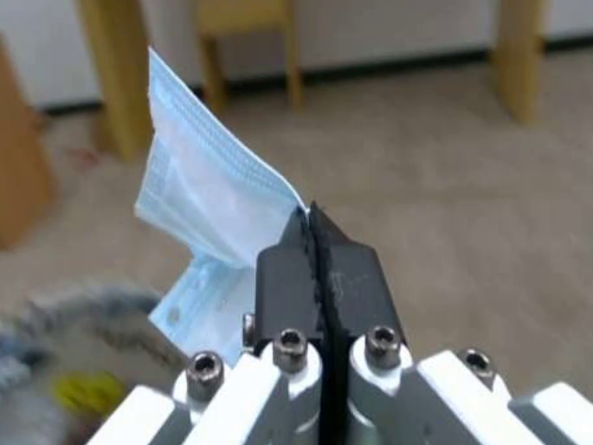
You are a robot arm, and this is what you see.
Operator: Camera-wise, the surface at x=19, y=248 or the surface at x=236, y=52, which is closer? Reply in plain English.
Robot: That's the surface at x=19, y=248.
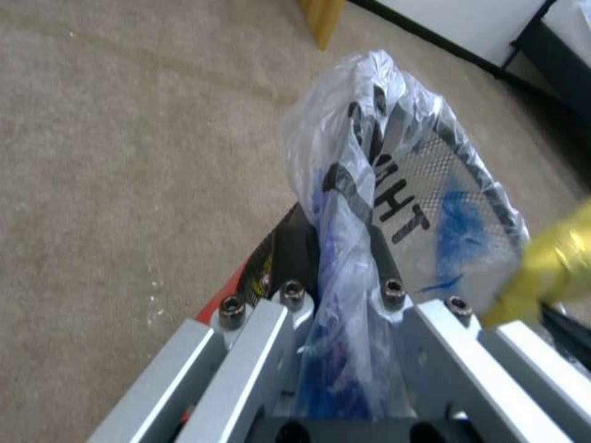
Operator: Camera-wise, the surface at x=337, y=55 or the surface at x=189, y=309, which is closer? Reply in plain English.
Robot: That's the surface at x=189, y=309.
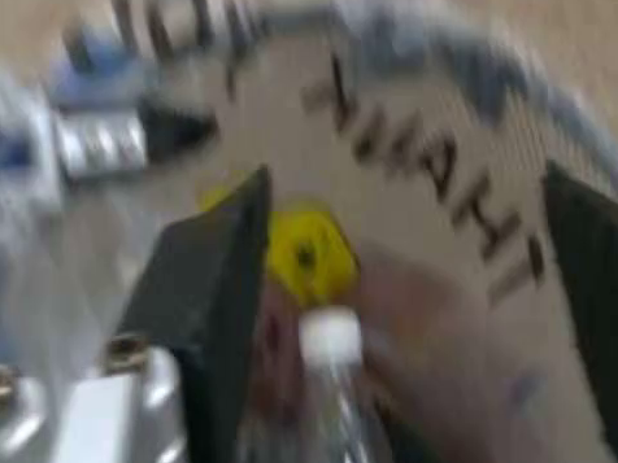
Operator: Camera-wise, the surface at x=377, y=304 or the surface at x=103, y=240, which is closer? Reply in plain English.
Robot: That's the surface at x=103, y=240.
